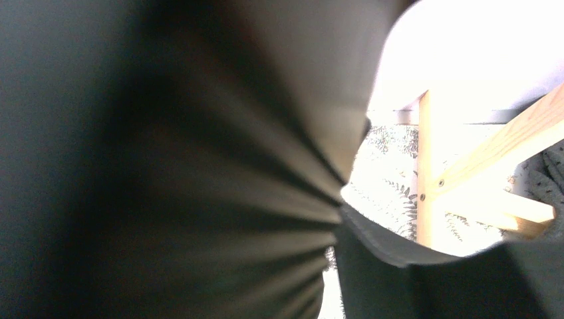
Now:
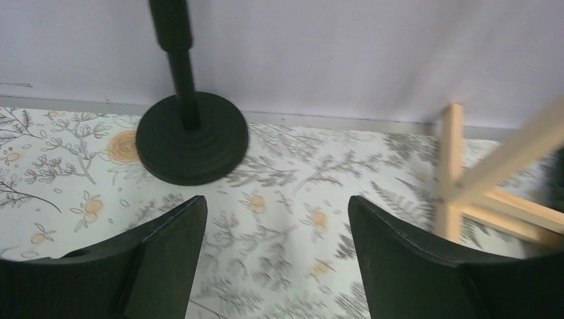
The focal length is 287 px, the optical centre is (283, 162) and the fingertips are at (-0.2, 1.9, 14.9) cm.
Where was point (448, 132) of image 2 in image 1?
[426, 121]
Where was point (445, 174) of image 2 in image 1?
[424, 168]
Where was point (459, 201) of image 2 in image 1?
[441, 198]
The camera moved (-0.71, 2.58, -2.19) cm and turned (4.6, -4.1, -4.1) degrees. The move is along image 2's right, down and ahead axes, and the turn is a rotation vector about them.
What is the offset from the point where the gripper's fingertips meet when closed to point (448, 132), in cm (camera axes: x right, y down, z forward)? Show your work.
Match in image 1: (426, 121)
Lens distortion: small
Corrected for the turn = (426, 121) rotated by (-4.6, 4.1, 4.1) degrees = (453, 155)
Disparity in y = 155 - 132 = 23 px
Pixels from centre = 155 - 162 = -7 px
Depth = (focal length × move down - pixels from centre × move ahead) / disparity = (287 × 2.58 - (-7) × (-2.19)) / 23 = (740.46 - 15.33) / 23 = 725.13 / 23 = 31.5 cm
Right of the camera ≈ 18.3 cm
Down from the camera ≈ -3.3 cm
Offset = (right, down, depth) - fingertips = (18.3, -3.3, 31.5) - (-0.2, 1.9, 14.9) = (18.5, -5.2, 16.6) cm
Is that point where the fingertips would close? no
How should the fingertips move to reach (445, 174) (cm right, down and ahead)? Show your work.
Match in image 1: (424, 168)
Lens distortion: small
Corrected for the turn = (424, 168) rotated by (-4.6, 4.1, 4.1) degrees = (450, 203)
Disparity in y = 203 - 174 = 29 px
Pixels from centre = 203 - 162 = 41 px
Depth = (focal length × move down - pixels from centre × move ahead) / disparity = (287 × 2.58 - 41 × (-2.19)) / 29 = (740.46 - (-89.79)) / 29 = 830.25 / 29 = 28.6 cm
Right of the camera ≈ 16.3 cm
Down from the camera ≈ 1.2 cm
Offset = (right, down, depth) - fingertips = (16.3, 1.2, 28.6) - (-0.2, 1.9, 14.9) = (16.5, -0.7, 13.7) cm
Is that point where the fingertips would close? no
